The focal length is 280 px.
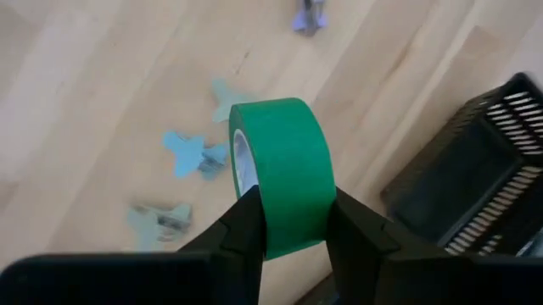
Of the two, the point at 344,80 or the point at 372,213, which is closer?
the point at 372,213

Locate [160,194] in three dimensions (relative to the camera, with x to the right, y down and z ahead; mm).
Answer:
(-100, 39, 253)

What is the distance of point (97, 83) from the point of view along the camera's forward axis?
24.2 cm

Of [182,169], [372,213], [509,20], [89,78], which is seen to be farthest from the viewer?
[509,20]

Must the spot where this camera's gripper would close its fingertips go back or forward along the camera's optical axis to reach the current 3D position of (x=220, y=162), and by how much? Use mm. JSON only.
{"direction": "forward", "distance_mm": 142}

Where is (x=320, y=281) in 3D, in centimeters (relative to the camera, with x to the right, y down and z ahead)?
(5.0, 12.8, 27.1)

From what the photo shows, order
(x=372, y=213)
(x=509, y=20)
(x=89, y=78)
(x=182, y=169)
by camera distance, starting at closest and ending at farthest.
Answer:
(x=372, y=213) → (x=182, y=169) → (x=89, y=78) → (x=509, y=20)

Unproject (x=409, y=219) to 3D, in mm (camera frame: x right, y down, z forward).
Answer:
(138, 67, 271)

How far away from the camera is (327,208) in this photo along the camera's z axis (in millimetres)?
90

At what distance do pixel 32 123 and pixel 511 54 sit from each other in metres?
0.451

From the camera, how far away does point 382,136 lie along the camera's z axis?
264 mm

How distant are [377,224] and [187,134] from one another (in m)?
0.210

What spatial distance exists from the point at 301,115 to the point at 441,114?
0.232 meters

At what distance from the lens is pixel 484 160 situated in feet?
0.892

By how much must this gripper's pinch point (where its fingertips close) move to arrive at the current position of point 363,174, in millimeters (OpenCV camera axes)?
(80, 3, 157)

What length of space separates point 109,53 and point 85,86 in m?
0.036

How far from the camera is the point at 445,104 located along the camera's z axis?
0.873 feet

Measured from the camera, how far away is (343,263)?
0.081 metres

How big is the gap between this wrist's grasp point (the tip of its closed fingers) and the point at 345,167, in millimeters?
167

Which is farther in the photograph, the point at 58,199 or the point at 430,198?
the point at 430,198

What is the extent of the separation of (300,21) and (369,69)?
0.255 ft

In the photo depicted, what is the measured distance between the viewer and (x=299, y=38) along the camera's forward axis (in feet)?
0.824

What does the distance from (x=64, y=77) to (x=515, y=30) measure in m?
0.422

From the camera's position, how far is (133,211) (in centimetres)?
25.3

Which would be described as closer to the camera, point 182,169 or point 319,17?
point 182,169

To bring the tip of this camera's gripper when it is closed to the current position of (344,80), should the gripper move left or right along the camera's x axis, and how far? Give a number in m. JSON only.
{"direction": "right", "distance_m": 0.059}

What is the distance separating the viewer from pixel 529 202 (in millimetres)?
249
